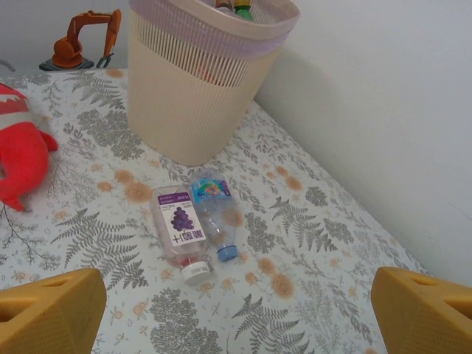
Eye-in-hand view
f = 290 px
How far does the grape-label bottle @ (181, 232) extend at its longest?
A. 15.8 centimeters
B. 10.3 centimeters
=> A. 15.8 centimeters
Would you mind estimating how wide the grape-label bottle @ (181, 232) is?
A. 3.7 centimeters
B. 6.4 centimeters
=> B. 6.4 centimeters
Camera-wise, the blue-capped bottle @ (215, 206) or the bin @ (200, 60), which is closer?
A. the bin
B. the blue-capped bottle
=> A. the bin
